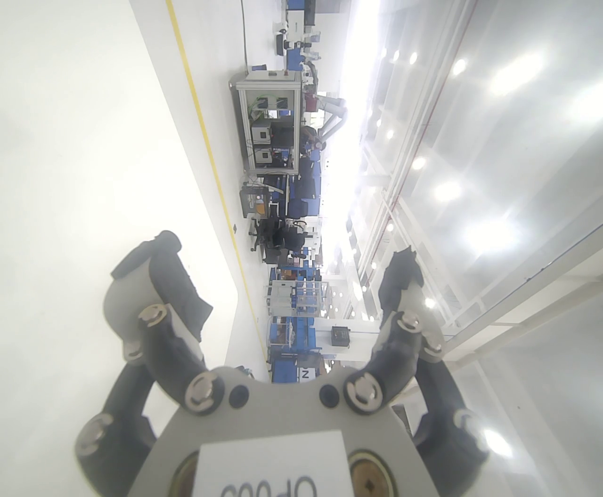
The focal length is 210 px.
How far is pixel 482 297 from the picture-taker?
4.570m

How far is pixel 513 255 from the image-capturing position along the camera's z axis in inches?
145.38

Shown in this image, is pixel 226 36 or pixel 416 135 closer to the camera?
pixel 226 36

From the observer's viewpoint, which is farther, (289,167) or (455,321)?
(455,321)

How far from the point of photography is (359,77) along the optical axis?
5257mm

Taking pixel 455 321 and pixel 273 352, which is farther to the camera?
pixel 273 352

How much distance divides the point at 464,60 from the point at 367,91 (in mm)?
2076

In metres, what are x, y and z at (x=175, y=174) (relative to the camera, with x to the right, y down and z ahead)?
(-0.247, -0.157, 0.455)

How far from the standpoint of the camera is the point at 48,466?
228mm

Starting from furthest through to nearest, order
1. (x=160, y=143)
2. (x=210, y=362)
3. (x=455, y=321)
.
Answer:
(x=455, y=321), (x=210, y=362), (x=160, y=143)

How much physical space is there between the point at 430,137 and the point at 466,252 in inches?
108.73

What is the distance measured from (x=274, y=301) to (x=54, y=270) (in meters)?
6.401

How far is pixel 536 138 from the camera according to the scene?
3.055 meters

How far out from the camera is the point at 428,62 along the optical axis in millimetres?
4527

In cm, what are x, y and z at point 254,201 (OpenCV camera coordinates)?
(-60.1, -75.8, 350.0)

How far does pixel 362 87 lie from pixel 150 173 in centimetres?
672.3

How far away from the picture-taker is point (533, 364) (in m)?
4.038

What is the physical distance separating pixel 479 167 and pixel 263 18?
480.6cm

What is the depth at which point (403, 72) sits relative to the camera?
5049 mm

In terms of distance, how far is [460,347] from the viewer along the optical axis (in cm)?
516.4

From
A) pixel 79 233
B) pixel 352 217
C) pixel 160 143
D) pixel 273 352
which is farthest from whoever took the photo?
pixel 352 217

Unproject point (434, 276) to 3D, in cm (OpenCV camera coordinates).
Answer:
(372.7, 76.4, 544.2)

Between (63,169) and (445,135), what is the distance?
6.030m
